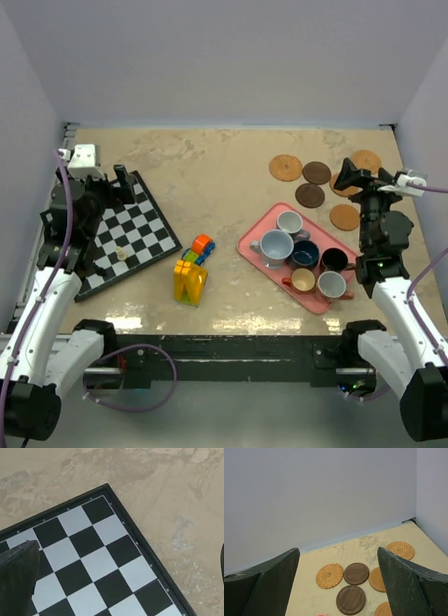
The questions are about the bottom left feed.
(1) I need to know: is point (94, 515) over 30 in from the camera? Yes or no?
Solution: no
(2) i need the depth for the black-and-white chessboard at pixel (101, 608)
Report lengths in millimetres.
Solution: 381 mm
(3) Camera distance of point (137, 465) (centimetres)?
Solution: 50.1 cm
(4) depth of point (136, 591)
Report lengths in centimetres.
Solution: 38.9 cm
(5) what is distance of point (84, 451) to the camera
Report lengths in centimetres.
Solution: 51.2 cm
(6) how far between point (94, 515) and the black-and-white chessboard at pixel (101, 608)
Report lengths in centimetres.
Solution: 12.5 cm
